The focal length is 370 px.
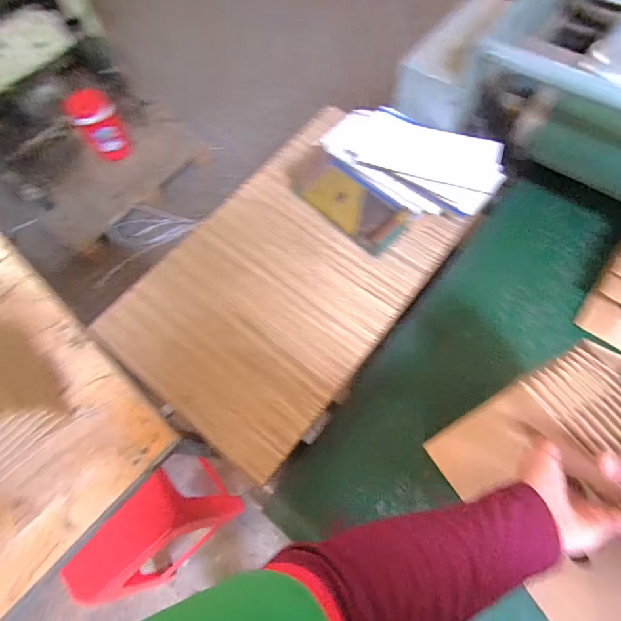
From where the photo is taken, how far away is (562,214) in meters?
0.785

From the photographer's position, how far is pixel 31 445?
55.5 centimetres

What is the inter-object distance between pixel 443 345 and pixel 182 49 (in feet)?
6.338

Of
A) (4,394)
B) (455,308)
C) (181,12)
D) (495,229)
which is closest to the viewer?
(4,394)

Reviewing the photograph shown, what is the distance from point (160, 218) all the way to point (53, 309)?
109.4 centimetres

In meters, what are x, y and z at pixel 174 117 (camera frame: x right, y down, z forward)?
(-0.707, -1.000, 1.936)

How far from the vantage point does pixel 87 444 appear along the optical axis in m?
0.571

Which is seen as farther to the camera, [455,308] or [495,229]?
[495,229]

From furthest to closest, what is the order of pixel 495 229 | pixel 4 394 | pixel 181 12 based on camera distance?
1. pixel 181 12
2. pixel 495 229
3. pixel 4 394

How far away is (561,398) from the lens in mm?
418

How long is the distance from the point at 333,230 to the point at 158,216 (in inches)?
51.02

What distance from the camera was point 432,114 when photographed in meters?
0.726

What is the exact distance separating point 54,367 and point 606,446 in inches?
30.25

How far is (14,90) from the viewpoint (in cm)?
150.7

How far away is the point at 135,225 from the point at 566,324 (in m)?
1.642

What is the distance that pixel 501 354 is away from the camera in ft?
2.232

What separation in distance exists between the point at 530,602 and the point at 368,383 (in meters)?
0.380

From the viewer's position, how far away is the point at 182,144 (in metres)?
1.835

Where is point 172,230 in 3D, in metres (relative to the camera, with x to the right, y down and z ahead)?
(-0.666, -0.390, 1.807)

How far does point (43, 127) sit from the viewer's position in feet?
5.635

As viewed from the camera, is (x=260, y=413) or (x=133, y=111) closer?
(x=260, y=413)

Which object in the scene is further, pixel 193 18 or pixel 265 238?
pixel 193 18

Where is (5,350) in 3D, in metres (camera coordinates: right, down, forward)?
(-0.476, 0.062, 0.582)
